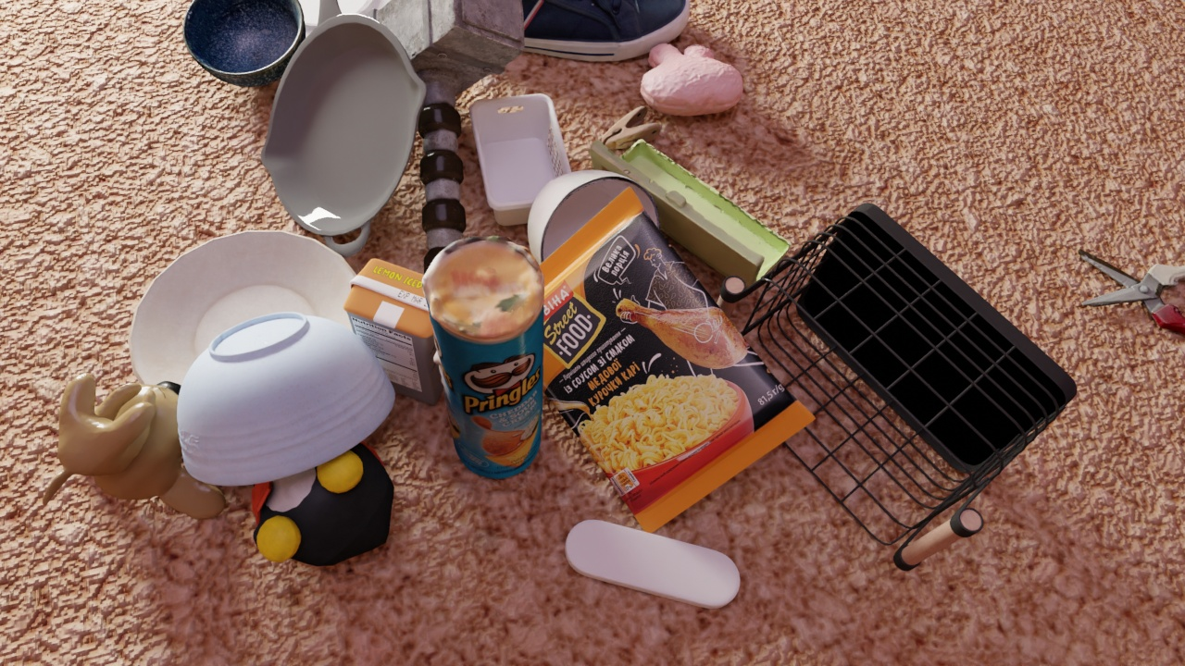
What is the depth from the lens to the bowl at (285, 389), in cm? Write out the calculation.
Edge pixels: (177, 399), (394, 399)
Real span across the line of sight ≈ 15.1 cm
Apparent span = 394 - 177 = 217 px
Focal length ≈ 850 px
Depth = focal length × real span / apparent span = 850 × 15.1 / 217 = 59.1 cm
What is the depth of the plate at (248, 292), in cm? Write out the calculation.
Edge pixels: (128, 343), (353, 269)
Real span across the line of sight ≈ 19.7 cm
Apparent span = √((353 - 128)² + (343 - 269)²) = 237 px
Depth = focal length × real span / apparent span = 850 × 19.7 / 237 = 70.7 cm
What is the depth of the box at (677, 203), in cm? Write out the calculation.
Edge pixels: (592, 143), (769, 268)
Real span across the line of sight ≈ 20.1 cm
Apparent span = √((769 - 592)² + (268 - 143)²) = 217 px
Depth = focal length × real span / apparent span = 850 × 20.1 / 217 = 78.7 cm
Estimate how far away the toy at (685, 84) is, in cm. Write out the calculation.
Edge pixels: (640, 81), (743, 81)
Real span across the line of sight ≈ 10.6 cm
Apparent span = 743 - 640 = 103 px
Depth = focal length × real span / apparent span = 850 × 10.6 / 103 = 87.5 cm
